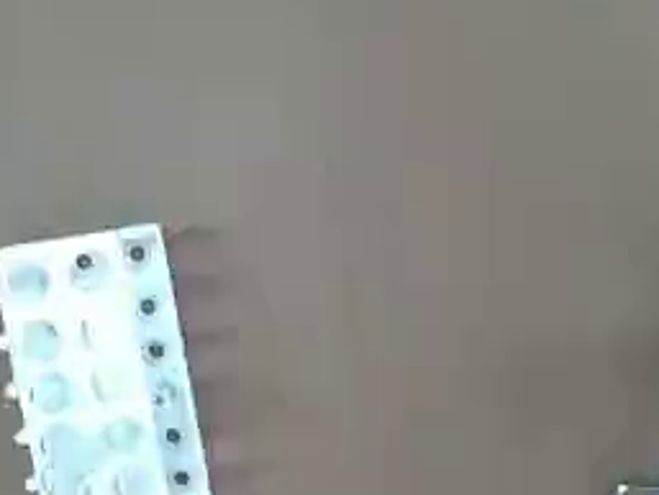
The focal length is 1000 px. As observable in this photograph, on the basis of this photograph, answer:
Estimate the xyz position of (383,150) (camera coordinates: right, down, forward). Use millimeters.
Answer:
(33, -57, 604)

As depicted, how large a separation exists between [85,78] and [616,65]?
315 mm

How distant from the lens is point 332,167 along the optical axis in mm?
607

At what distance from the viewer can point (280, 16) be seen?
1.975 ft

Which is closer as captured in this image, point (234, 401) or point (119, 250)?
point (119, 250)

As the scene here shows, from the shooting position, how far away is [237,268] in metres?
0.617

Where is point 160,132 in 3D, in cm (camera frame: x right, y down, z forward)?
(-10.1, -6.9, 61.3)

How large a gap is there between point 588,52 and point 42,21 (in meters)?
0.324

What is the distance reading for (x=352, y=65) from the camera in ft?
1.972

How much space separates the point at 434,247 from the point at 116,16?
9.20 inches

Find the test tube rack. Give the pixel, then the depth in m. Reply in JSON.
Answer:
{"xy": [108, 437], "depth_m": 0.537}

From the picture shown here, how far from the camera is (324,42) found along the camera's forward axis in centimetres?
60.1

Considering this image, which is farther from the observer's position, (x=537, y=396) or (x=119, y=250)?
(x=537, y=396)

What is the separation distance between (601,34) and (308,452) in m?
0.308

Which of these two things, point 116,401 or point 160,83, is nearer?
point 116,401

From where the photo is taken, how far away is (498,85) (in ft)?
1.954

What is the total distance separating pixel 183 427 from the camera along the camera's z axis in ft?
2.031

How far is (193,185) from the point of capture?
2.016ft
